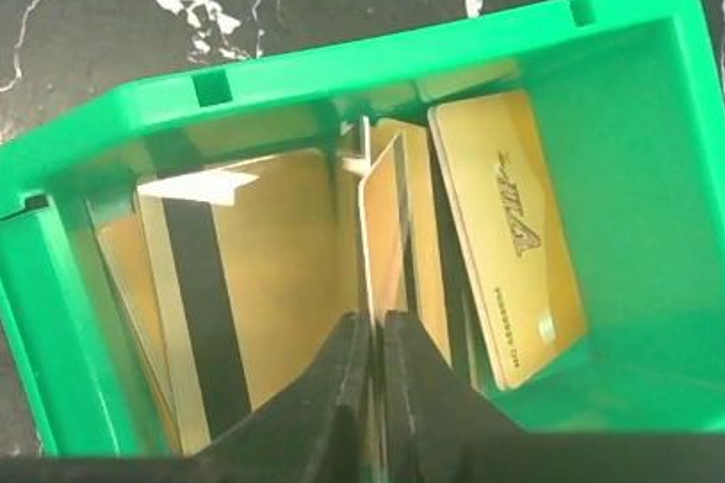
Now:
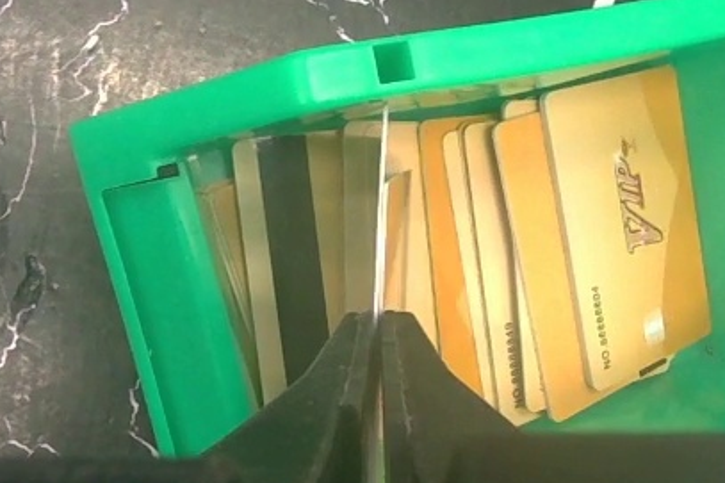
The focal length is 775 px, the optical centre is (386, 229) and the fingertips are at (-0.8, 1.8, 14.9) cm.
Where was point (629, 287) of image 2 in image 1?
[522, 289]
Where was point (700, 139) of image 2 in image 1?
[555, 152]
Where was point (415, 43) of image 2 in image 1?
[233, 71]
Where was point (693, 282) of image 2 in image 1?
[568, 284]
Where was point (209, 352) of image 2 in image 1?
[92, 379]
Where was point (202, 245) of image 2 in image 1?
[75, 271]
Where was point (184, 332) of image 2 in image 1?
[67, 360]
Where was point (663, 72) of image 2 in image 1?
[518, 94]
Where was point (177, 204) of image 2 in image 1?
[48, 233]
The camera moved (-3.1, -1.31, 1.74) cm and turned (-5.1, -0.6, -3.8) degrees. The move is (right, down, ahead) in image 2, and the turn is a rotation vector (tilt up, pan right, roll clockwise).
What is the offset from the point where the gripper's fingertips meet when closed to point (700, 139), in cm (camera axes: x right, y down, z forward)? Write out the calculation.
Match in image 1: (555, 152)
Lens distortion: small
With the camera's turn undone = (555, 152) rotated by (5.1, 0.6, 3.8) degrees = (573, 93)
Shift in x = 573 - 700 = -127 px
Pixels from centre = 573 - 386 = 187 px
Depth = (focal length · move right - pixels from centre · move ahead) / shift = (775 · (-3.1) - 187 · 1.74) / (-127) = (-2402.5 - 325.38) / (-127) = -2727.88 / (-127) = 21.5 cm
Right of the camera = (x - centre x) · depth / focal length = (700 - 386) · 21.5 / 775 = 8.7 cm
Down from the camera = (y - centre y) · depth / focal length = (139 - 229) · 21.5 / 775 = -2.5 cm
Offset = (right, down, depth) - fingertips = (8.7, -2.5, 21.5) - (-0.8, 1.8, 14.9) = (9.5, -4.3, 6.6) cm
Between the fingers? no
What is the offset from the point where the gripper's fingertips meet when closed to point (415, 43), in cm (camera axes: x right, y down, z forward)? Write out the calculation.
Match in image 1: (233, 71)
Lens distortion: small
With the camera's turn undone = (233, 71) rotated by (5.1, 0.6, 3.8) degrees = (251, -12)
Shift in x = 251 - 415 = -164 px
Pixels from centre = 251 - 386 = -135 px
Depth = (focal length · move right - pixels from centre · move ahead) / shift = (775 · (-3.1) - (-135) · 1.74) / (-164) = (-2402.5 - (-234.9)) / (-164) = -2167.6 / (-164) = 13.2 cm
Right of the camera = (x - centre x) · depth / focal length = (415 - 386) · 13.2 / 775 = 0.5 cm
Down from the camera = (y - centre y) · depth / focal length = (43 - 229) · 13.2 / 775 = -3.2 cm
Offset = (right, down, depth) - fingertips = (0.5, -3.2, 13.2) - (-0.8, 1.8, 14.9) = (1.3, -5.0, -1.7) cm
Between the fingers? no
